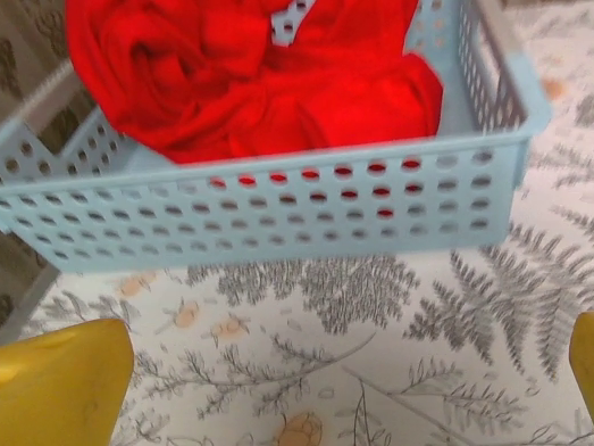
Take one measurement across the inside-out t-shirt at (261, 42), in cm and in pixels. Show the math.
Actual size ≈ 22.1 cm
Edge pixels: (68, 47), (404, 40)
Size in pixels = sqrt((404 - 68)^2 + (47 - 40)^2) = 336 px
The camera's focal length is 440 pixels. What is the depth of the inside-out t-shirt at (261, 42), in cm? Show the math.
Depth = focal length * actual size / size in pixels = 440 * 22.1 / 336 = 28.9 cm
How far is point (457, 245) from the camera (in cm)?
23.3
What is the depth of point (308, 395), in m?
0.198
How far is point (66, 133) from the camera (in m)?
0.390
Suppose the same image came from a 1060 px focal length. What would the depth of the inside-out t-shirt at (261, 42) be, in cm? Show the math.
Depth = focal length * actual size / size in pixels = 1060 * 22.1 / 336 = 69.7 cm
